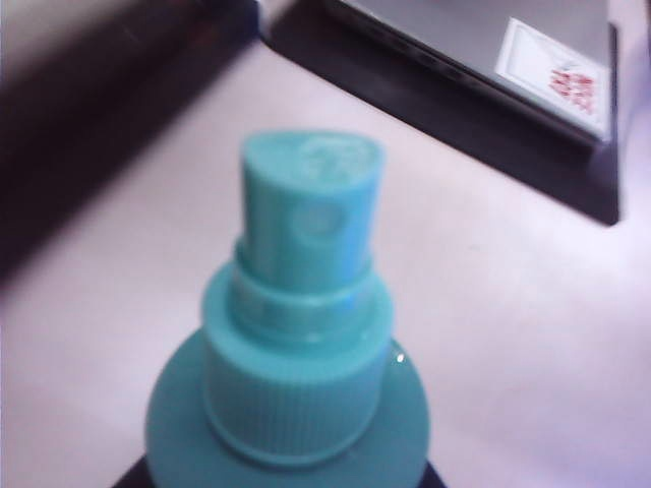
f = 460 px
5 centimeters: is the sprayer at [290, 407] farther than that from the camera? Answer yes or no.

yes

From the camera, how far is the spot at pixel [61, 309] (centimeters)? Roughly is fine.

approx. 18 centimeters

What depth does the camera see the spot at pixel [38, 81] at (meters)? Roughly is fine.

approx. 0.18 meters

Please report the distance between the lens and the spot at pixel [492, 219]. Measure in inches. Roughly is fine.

approx. 11 inches

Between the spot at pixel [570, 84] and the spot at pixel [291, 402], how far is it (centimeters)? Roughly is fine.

approx. 36 centimeters

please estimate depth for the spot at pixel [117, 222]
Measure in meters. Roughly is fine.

approx. 0.21 meters

